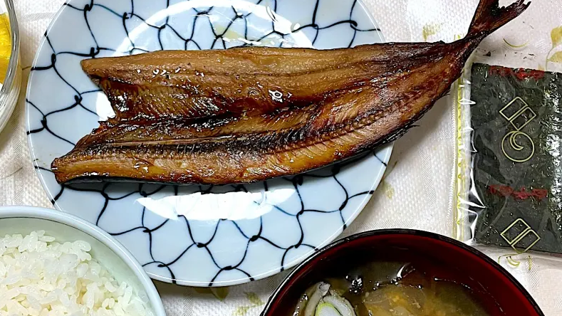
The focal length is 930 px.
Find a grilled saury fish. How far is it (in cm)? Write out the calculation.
Pixel: (266, 105)
Endpoints: (52, 166), (526, 6)
Size in pixels = sqrt((526 - 52)**2 + (166 - 6)**2) = 500 px
True size ~ 21.3 cm
Distance from the camera = focal length * true size / size in pixels = 930 * 21.3 / 500 = 39.6 cm
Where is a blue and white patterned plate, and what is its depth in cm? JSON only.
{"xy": [200, 19], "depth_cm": 42.3}
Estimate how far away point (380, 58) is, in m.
0.396
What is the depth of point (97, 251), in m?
0.365
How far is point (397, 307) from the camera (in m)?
0.375
